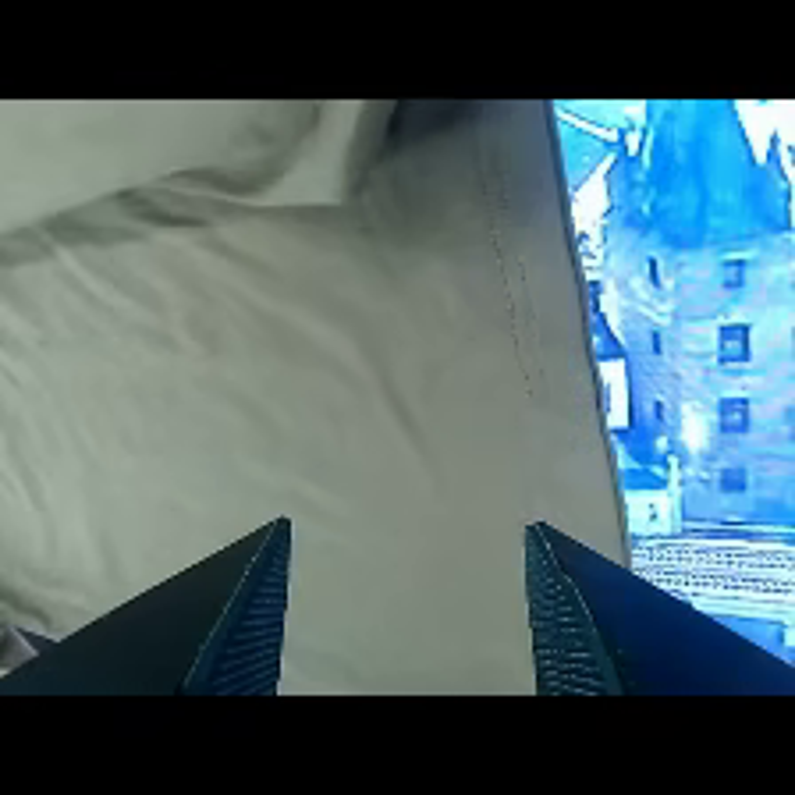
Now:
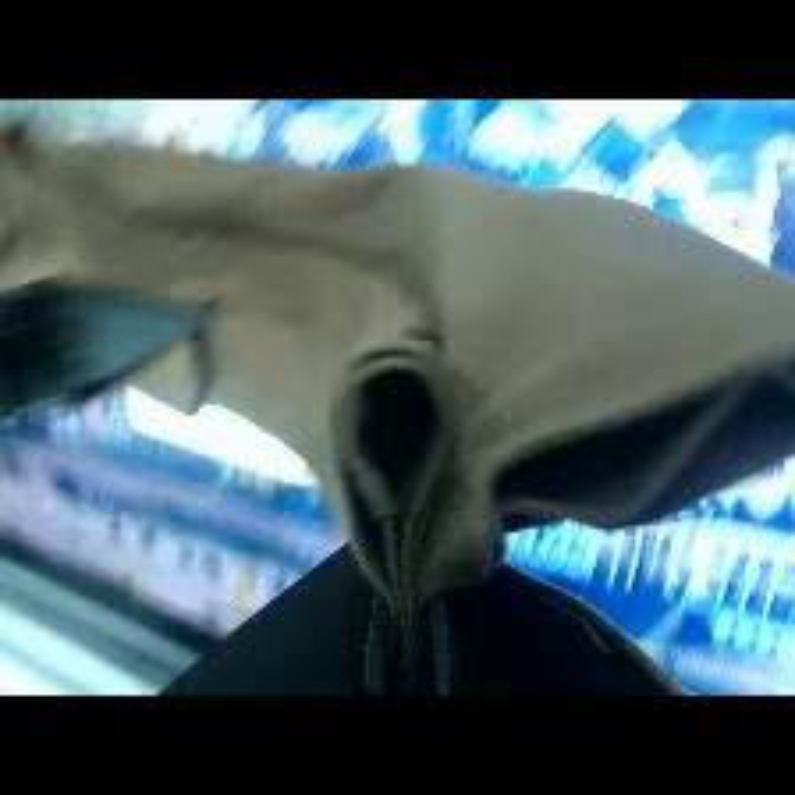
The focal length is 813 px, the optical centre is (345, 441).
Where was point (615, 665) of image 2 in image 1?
on the gripper
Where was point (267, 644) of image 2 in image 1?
on the gripper
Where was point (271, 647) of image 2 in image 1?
on the gripper
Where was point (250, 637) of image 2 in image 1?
on the gripper
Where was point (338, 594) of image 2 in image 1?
on the gripper
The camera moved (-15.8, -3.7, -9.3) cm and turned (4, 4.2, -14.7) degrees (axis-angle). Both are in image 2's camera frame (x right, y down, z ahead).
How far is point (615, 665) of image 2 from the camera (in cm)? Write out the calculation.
In image 1: it moves with the camera, so can't triangulate
Estimated depth: about 11.2 cm
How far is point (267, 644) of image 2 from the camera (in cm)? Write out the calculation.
In image 1: it moves with the camera, so can't triangulate
Estimated depth: about 11.6 cm
